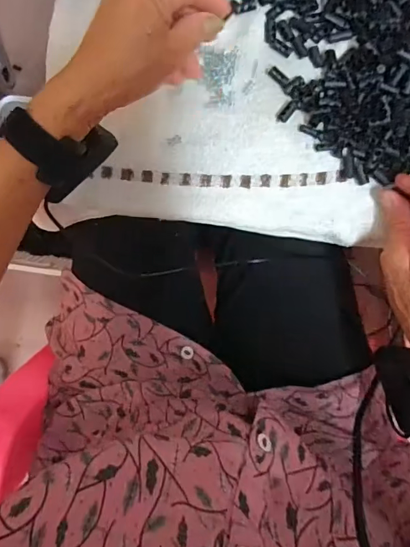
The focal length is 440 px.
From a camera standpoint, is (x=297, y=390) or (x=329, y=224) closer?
(x=329, y=224)

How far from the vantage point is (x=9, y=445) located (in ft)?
1.353

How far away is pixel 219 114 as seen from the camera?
372 mm

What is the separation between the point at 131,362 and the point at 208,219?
0.181 metres

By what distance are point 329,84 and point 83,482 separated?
0.335 metres

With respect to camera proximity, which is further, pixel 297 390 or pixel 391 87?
pixel 297 390

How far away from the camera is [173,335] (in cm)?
47.1

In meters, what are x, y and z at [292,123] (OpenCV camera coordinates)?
(0.075, -0.131, 0.374)

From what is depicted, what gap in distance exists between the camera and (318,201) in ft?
1.263

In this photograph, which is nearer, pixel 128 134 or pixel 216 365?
pixel 128 134

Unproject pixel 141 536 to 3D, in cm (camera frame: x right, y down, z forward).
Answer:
(-3.8, 14.3, 27.1)

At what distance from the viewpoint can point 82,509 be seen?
25.5cm

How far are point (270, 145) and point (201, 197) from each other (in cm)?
7.5

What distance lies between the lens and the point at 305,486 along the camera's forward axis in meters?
0.354

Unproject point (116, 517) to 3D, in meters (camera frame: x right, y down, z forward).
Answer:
(-0.052, 0.134, 0.269)

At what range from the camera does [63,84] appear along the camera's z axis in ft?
0.836

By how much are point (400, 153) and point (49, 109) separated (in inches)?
10.98

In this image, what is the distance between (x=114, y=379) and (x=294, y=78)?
1.109 ft

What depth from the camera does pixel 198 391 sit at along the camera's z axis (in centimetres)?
44.1

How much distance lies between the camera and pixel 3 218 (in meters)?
0.271

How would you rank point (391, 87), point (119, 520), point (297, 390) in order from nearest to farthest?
point (119, 520)
point (391, 87)
point (297, 390)

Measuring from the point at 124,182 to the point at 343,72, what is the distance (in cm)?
20.6

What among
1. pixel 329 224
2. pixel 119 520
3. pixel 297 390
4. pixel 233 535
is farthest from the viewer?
pixel 297 390
